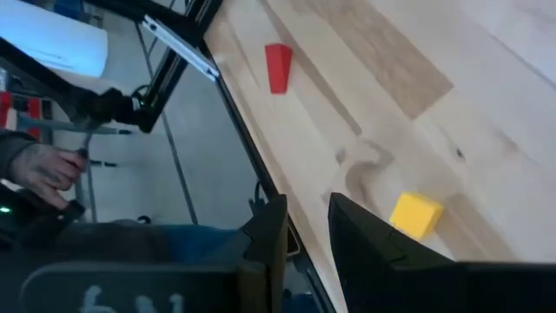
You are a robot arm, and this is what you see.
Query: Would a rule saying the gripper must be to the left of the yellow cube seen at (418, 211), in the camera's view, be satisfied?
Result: yes
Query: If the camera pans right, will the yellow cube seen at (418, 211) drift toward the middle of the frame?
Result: yes
